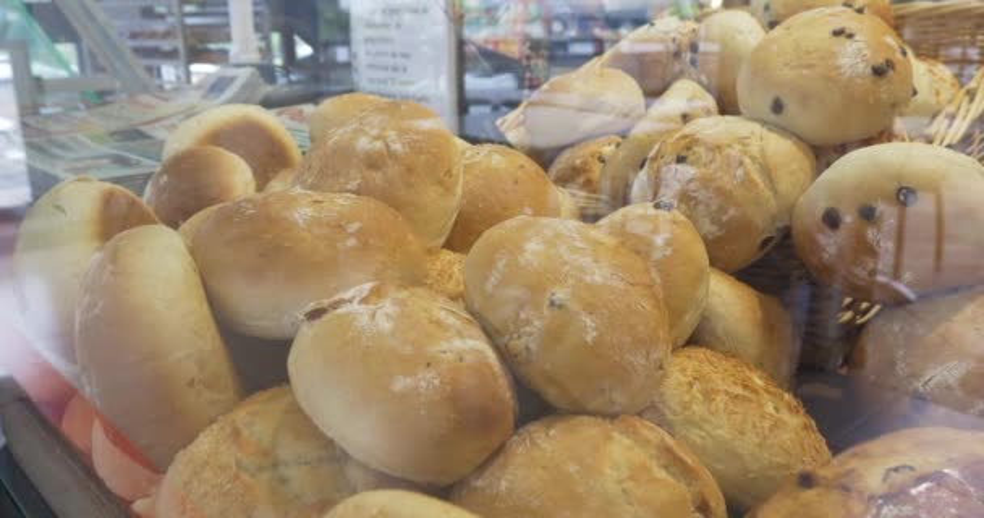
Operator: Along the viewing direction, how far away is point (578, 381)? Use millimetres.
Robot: 475
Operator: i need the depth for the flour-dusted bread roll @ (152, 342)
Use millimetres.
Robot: 485
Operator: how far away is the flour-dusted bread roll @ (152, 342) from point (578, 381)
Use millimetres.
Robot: 188
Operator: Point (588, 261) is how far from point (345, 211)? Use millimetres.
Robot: 115
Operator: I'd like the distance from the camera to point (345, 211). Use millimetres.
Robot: 510
